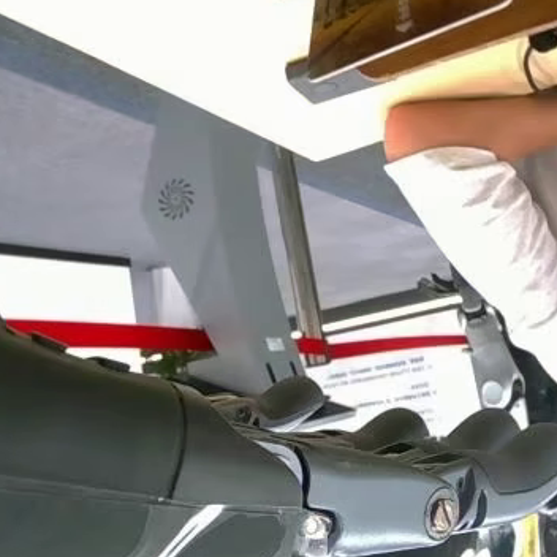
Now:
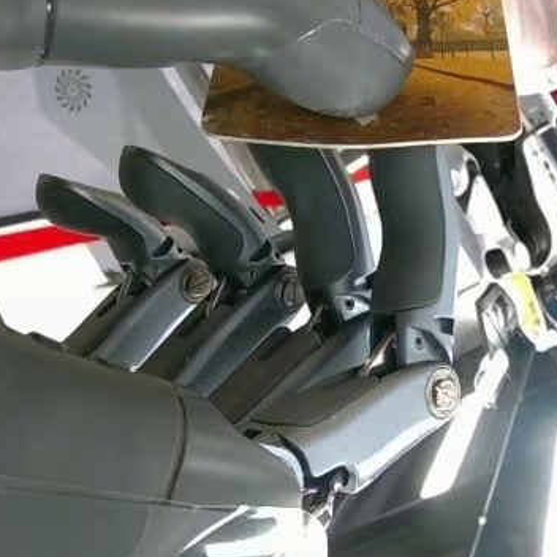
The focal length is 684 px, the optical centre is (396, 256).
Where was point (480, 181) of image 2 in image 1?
[521, 402]
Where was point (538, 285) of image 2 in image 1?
[545, 526]
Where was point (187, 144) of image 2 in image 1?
[255, 289]
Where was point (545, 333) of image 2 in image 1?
out of view
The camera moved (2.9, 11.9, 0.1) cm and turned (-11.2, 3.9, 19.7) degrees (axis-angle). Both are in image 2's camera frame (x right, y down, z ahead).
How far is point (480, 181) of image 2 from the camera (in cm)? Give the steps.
Match in image 1: (521, 402)
Lens distortion: small
Without the rotation = (521, 402) rotated by (11.2, -3.9, -19.7) degrees = (491, 227)
Parallax in y = 227 - 181 = 46 px
Pixels from centre = 227 - 256 = -29 px
Depth = (focal length * move down - pixels from centre * move ahead) / parallax = (684 * 11.9 - (-29) * 0.1) / 46 = (8139.6 - (-2.9)) / 46 = 8142.5 / 46 = 177.0 cm
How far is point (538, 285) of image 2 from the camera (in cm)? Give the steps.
Match in image 1: (545, 526)
Lens distortion: small
Without the rotation = (545, 526) rotated by (11.2, -3.9, -19.7) degrees = (547, 327)
Parallax in y = 327 - 285 = 42 px
Pixels from centre = 327 - 256 = 71 px
Depth = (focal length * move down - pixels from centre * move ahead) / parallax = (684 * 11.9 - 71 * 0.1) / 42 = (8139.6 - 7.1) / 42 = 8132.5 / 42 = 193.6 cm
